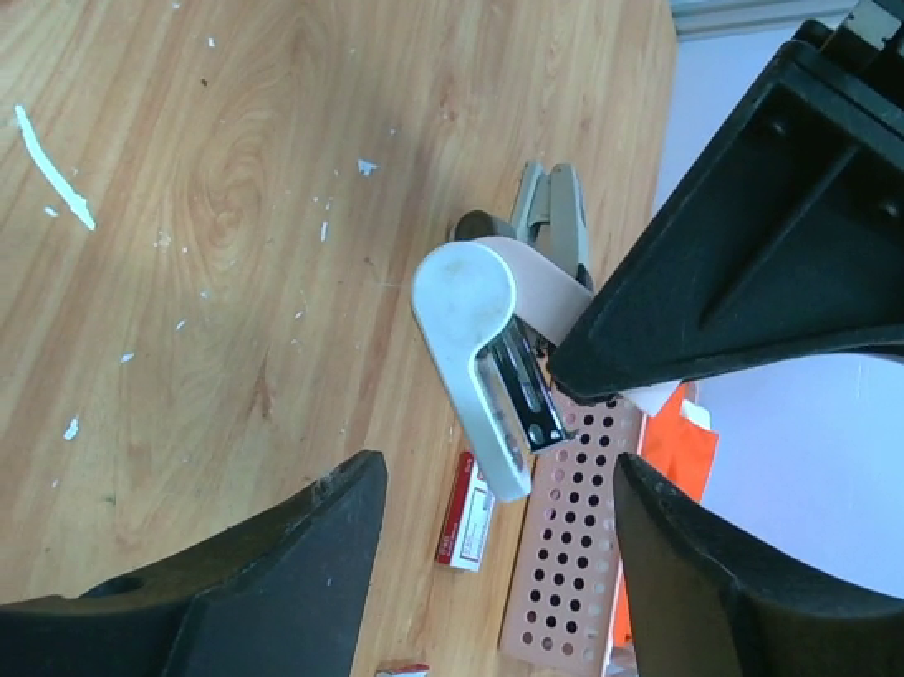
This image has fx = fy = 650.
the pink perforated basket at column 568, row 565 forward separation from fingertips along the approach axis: 11.8 cm
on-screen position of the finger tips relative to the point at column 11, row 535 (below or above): above
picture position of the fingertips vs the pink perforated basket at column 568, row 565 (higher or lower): higher
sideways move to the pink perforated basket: 3.8 cm to the right
